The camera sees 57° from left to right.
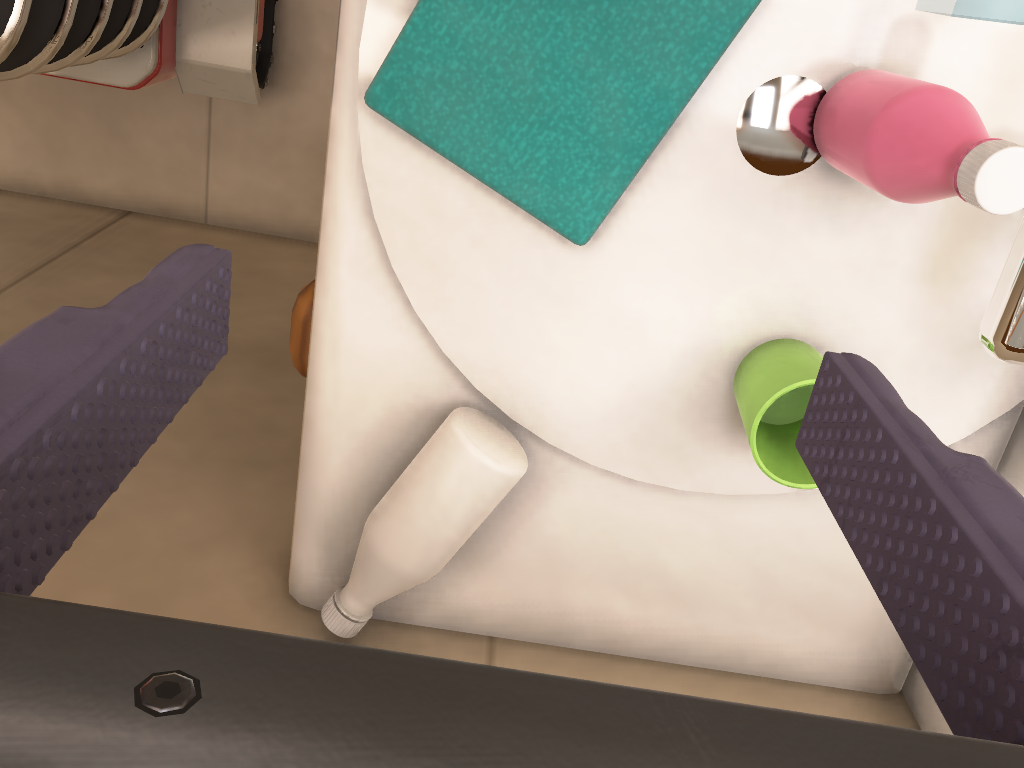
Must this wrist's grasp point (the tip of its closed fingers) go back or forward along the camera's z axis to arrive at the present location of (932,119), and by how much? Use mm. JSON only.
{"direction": "forward", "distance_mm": 212}

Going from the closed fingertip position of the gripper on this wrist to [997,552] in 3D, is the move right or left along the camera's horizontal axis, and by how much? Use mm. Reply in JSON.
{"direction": "right", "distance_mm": 67}

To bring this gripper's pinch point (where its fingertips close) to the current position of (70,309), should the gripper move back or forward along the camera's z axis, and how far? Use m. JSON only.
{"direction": "back", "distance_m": 0.051}

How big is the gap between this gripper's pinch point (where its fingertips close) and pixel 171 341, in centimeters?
7.5

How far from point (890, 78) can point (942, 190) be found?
86 mm

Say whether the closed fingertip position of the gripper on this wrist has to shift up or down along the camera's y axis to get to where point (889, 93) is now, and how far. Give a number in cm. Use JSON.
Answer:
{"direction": "up", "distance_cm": 13.1}

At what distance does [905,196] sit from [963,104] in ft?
0.152

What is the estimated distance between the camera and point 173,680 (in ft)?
0.232

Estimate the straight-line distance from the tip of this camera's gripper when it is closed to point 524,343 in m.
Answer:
0.374

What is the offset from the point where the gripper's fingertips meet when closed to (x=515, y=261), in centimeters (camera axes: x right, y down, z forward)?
(-0.1, -6.5, 35.3)

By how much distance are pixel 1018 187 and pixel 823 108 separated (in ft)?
0.496

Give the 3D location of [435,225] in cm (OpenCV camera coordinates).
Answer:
(-4.5, -9.3, 55.4)

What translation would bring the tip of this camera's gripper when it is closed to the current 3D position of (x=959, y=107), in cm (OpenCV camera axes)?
(19.8, -11.7, 21.6)

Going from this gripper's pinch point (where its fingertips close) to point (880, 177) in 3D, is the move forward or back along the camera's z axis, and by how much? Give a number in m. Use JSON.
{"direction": "forward", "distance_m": 0.240}

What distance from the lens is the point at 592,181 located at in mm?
529

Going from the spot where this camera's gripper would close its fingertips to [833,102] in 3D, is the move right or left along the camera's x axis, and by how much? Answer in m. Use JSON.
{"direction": "right", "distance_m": 0.167}

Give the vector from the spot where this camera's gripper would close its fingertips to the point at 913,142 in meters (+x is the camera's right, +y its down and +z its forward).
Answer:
(0.177, -0.101, 0.214)

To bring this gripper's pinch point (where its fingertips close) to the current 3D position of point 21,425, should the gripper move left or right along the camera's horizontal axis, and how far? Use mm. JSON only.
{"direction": "left", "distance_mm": 66}

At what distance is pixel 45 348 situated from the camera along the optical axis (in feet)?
0.463

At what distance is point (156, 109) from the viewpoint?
1.403 metres
